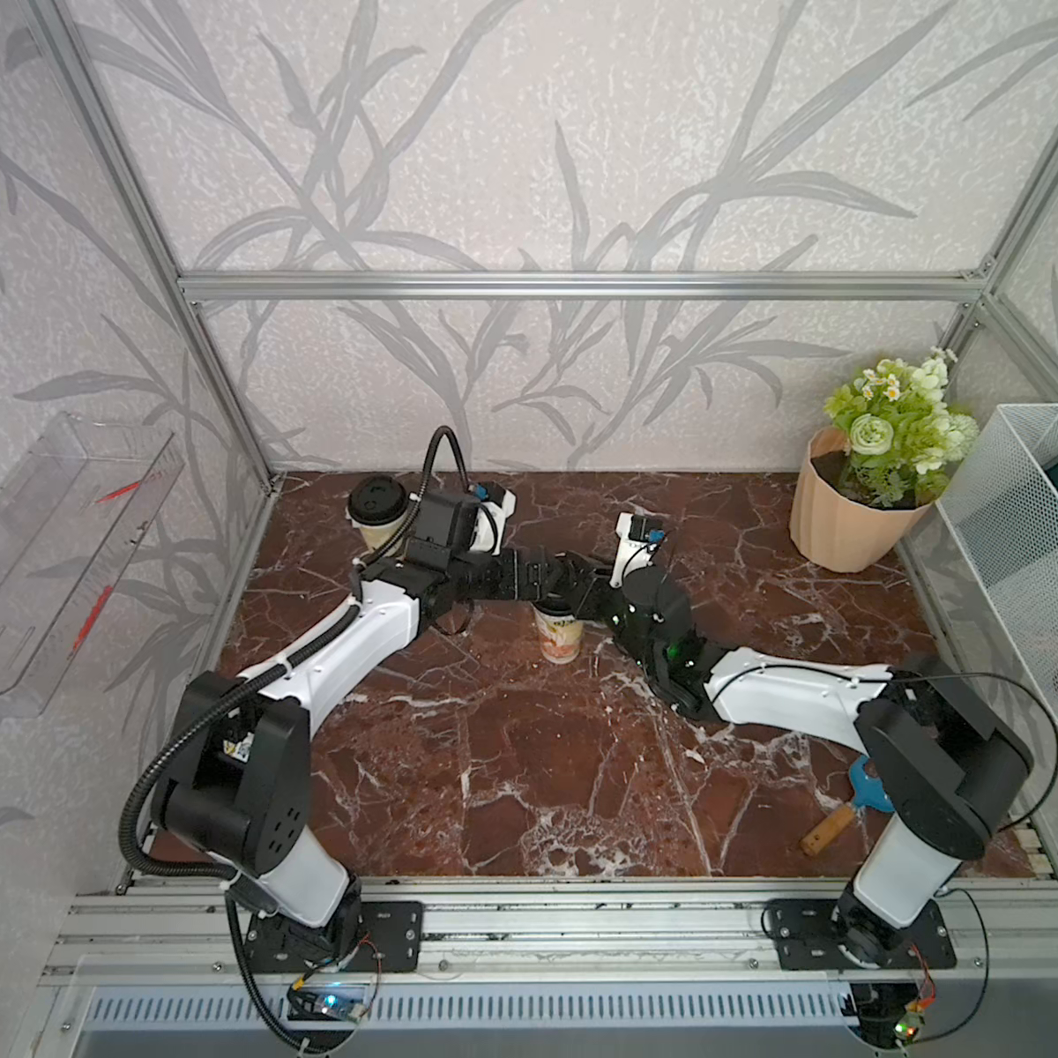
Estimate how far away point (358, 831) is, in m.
0.833
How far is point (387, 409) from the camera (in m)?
1.162
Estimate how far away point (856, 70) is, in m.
0.776
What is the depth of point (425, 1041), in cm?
69.6
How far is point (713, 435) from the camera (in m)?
1.216
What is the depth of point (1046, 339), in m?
0.881
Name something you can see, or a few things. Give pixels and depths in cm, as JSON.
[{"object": "black plastic cup lid", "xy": [371, 500], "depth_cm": 94.0}, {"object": "blue garden fork wooden handle", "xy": [824, 831], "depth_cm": 81.5}, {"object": "green white artificial flowers", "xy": [899, 425], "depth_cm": 88.6}, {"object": "pink flower pot", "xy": [842, 531], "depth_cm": 99.4}]
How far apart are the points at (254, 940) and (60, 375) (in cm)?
69.5
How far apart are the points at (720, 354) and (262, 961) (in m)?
1.052
